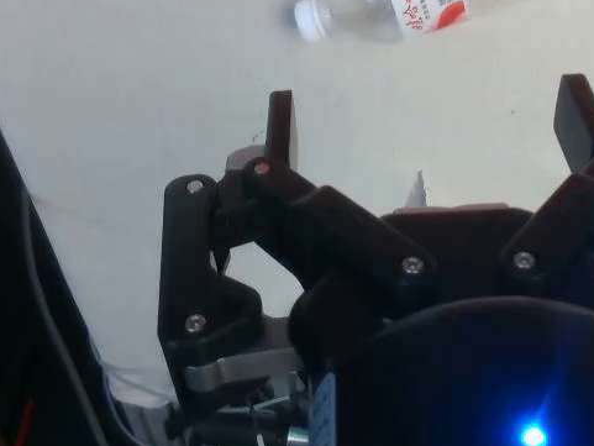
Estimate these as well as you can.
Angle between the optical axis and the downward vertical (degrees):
44°
